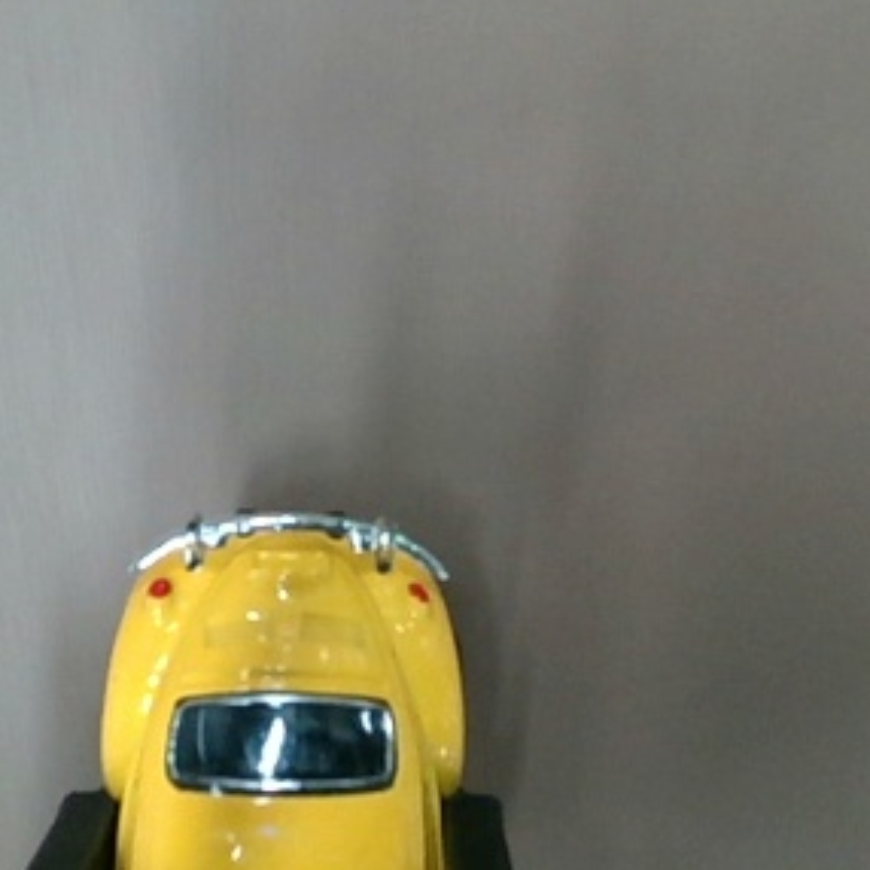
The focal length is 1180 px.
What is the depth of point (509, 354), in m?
0.193
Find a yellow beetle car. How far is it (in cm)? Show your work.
Location: (287, 698)
Edge pixels: (120, 822), (439, 822)
Span in pixels = 439 - 120 = 319 px
Actual span ≈ 3.6 cm
Depth = focal length × actual span / span in pixels = 1180 × 3.6 / 319 = 13.3 cm
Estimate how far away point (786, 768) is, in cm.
19.8
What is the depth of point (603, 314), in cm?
19.3
